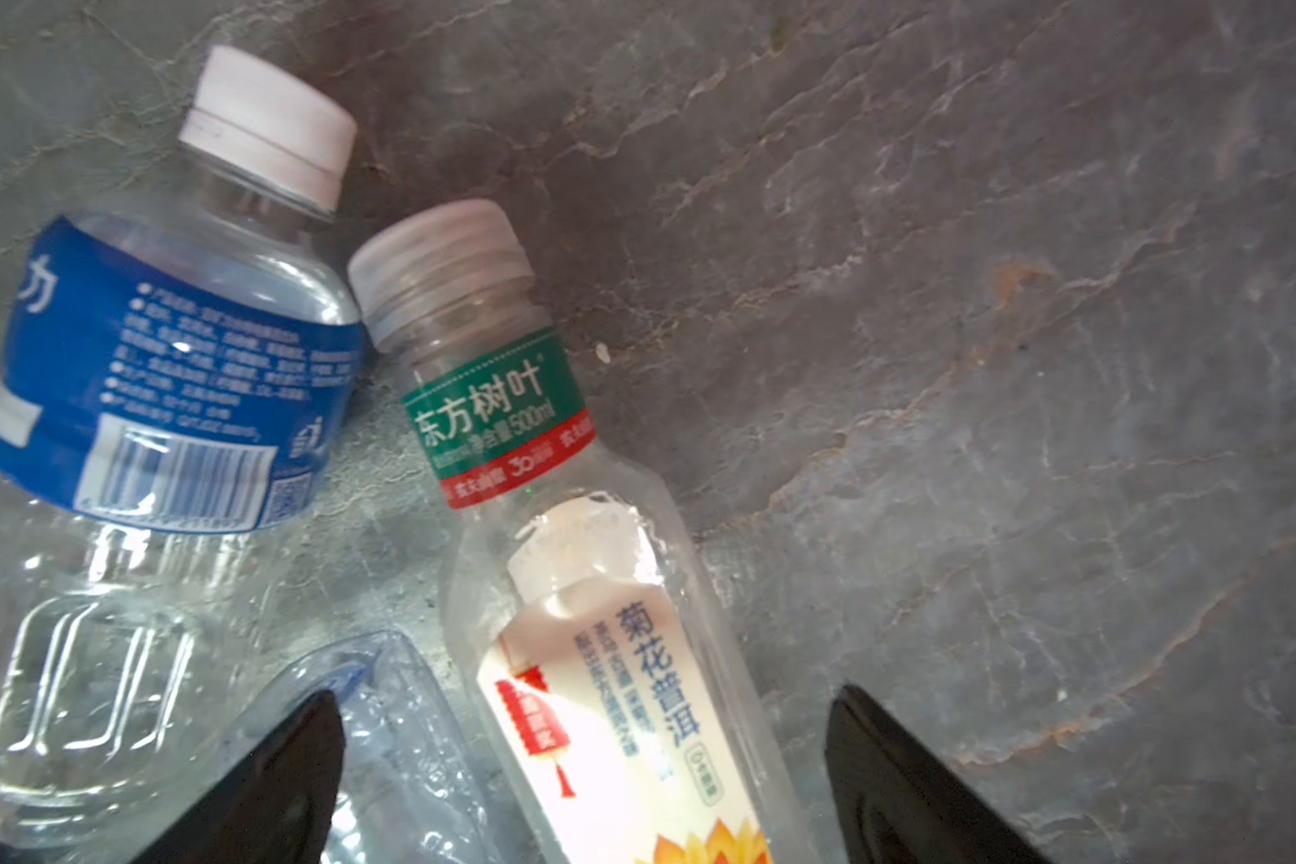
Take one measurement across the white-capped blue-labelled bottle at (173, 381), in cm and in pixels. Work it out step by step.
True size ≈ 16.2 cm
Opposite edges: (21, 844), (276, 69)
Size in pixels = √((276 − 21)² + (844 − 69)²) = 816 px
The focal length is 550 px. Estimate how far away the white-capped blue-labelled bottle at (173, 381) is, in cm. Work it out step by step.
Depth = focal length × true size / size in pixels = 550 × 16.2 / 816 = 10.9 cm
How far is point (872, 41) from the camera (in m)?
0.16
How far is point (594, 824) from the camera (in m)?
0.12
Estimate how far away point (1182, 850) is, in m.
0.20
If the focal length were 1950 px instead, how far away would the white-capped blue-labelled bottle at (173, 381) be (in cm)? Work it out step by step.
Depth = focal length × true size / size in pixels = 1950 × 16.2 / 816 = 38.7 cm
